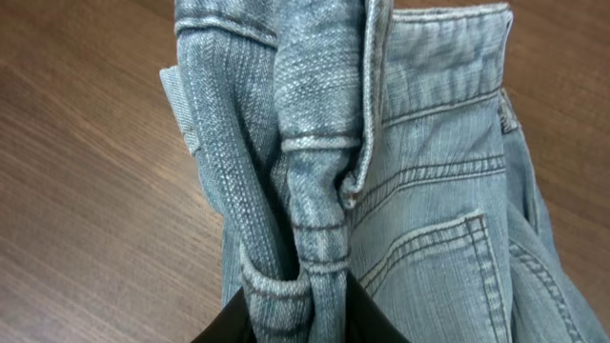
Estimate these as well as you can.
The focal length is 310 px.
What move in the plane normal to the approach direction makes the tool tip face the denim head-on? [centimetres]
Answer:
right: 1.2; up: 4.9
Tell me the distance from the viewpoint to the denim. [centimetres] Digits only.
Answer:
8.3
